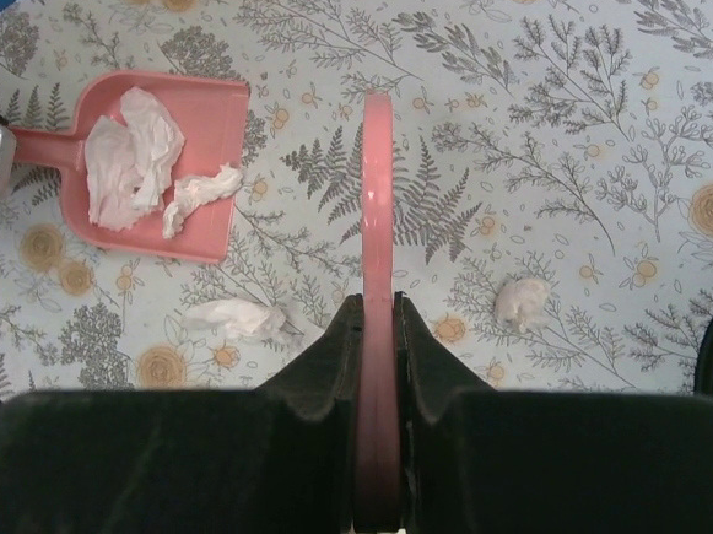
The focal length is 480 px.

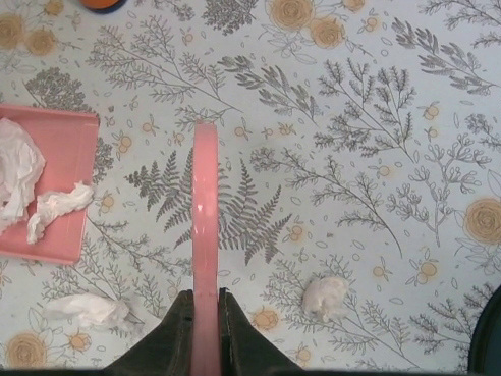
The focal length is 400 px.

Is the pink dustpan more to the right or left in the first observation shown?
left

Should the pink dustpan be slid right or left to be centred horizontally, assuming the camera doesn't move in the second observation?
right

